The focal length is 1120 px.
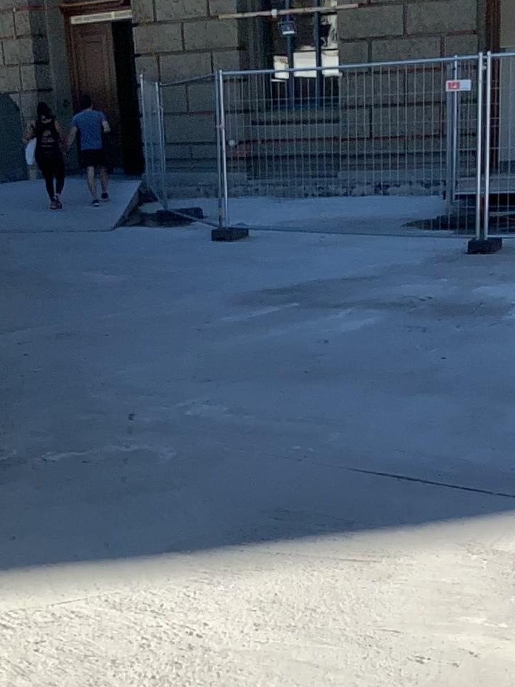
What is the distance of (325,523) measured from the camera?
3.94 m

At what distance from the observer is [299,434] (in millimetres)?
4939

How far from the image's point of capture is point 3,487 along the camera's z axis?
446 centimetres

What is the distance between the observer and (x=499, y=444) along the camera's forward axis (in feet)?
15.4

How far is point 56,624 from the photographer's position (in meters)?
3.22

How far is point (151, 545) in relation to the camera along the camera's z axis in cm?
380

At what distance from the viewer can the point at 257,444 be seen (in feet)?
15.8
